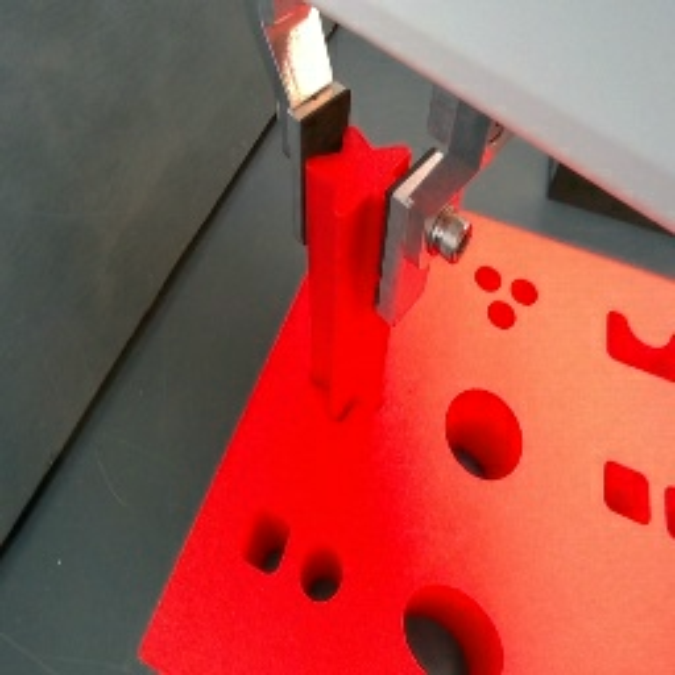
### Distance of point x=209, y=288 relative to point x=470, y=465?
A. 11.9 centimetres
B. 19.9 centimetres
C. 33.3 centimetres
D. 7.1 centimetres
B. 19.9 centimetres

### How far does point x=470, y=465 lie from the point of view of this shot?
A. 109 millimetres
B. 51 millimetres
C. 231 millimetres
C. 231 millimetres

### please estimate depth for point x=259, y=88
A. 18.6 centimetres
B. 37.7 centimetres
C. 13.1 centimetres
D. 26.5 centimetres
B. 37.7 centimetres

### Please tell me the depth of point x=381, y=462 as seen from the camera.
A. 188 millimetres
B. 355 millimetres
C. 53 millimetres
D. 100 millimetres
A. 188 millimetres

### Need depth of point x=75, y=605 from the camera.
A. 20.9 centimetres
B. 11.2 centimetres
A. 20.9 centimetres

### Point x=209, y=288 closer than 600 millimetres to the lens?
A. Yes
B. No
A. Yes

